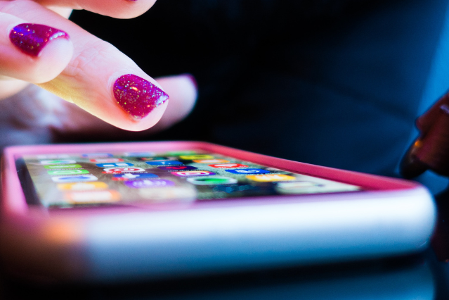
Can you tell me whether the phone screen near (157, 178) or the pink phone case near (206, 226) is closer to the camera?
pink phone case
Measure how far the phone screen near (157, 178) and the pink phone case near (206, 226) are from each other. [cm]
3.5
